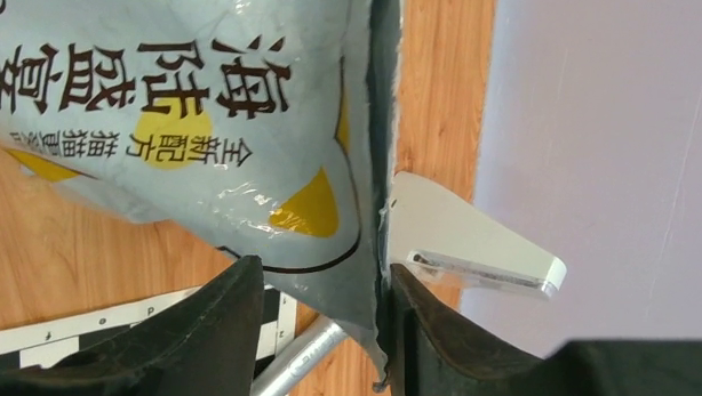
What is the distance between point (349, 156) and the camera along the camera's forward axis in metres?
0.139

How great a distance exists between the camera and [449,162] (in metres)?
0.641

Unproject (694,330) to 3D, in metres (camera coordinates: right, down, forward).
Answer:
(0.388, 0.150, 0.555)

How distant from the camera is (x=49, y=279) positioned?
329mm

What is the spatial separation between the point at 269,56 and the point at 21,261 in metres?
0.271

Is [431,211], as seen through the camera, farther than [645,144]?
No

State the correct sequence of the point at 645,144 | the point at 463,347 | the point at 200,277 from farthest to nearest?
the point at 645,144, the point at 200,277, the point at 463,347

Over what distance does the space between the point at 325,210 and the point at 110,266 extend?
0.273 metres

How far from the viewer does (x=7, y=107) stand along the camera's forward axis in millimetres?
166

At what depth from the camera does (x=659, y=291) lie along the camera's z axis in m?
0.575

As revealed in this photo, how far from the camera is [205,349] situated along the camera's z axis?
0.085 metres

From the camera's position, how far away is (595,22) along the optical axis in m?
0.578

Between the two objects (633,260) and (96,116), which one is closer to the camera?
(96,116)

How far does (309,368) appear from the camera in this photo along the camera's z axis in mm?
490

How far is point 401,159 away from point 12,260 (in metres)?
0.390

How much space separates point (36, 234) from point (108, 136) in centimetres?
21.0

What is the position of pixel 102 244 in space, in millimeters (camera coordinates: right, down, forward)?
(-180, 34, 349)

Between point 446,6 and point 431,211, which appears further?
point 446,6

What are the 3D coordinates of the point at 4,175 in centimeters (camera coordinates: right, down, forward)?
(-21.5, -1.4, 29.7)

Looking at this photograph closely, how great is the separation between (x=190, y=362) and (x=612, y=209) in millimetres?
621

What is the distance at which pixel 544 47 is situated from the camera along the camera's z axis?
0.623 m

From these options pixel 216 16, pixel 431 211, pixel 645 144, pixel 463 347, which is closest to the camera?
pixel 463 347

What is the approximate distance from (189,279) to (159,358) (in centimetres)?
35.0
